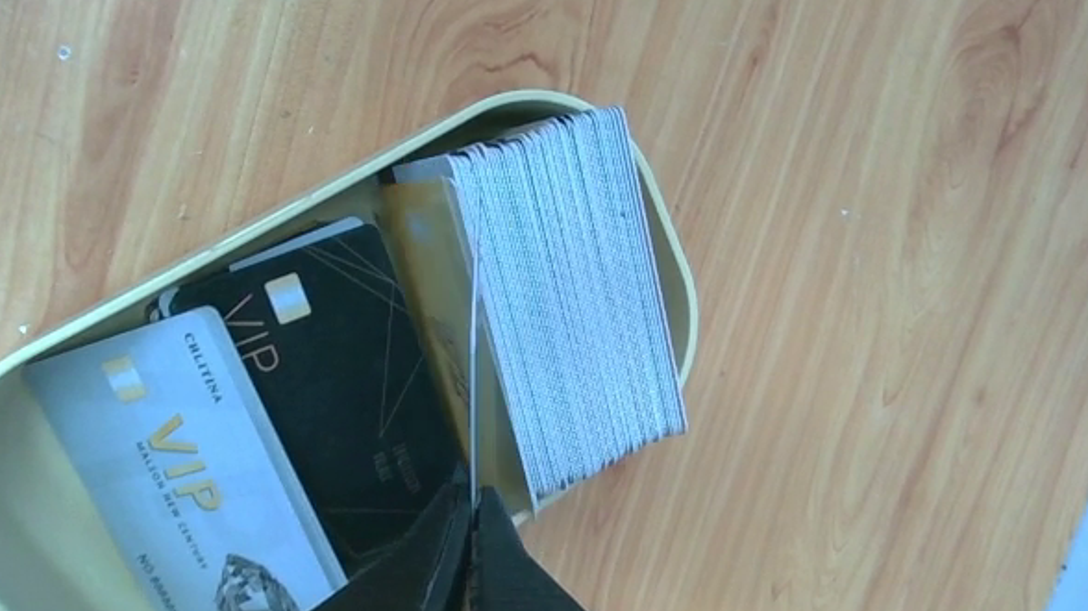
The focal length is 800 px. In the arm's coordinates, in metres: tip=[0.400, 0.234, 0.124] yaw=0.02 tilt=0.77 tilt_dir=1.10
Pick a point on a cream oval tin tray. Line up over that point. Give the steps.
Cream oval tin tray: at (21, 530)
Going straight down, the gripper lands at: (368, 423)
Gap right in the picture ≈ -0.087 m
Gap up in the picture ≈ -0.025 m
Picture right, in the arm's axes = (cos(yaw), sin(yaw)) = (cos(0.02), sin(0.02)) = (1.000, 0.020)
Picture up, in the arm's axes = (-sin(yaw), cos(yaw)) = (-0.020, 1.000)
Move = gap right · picture right + gap up · picture up = -0.087 · (1.000, 0.020) + (-0.025) · (-0.020, 1.000) = (-0.086, -0.027) m
Goal = tip + move = (0.400, 0.234) + (-0.086, -0.027) = (0.314, 0.207) m
Distance to move = √((-0.086)² + (-0.027)²) = 0.090 m
Lined up already (within 0.02 m)? 0.090 ≥ 0.02, so no
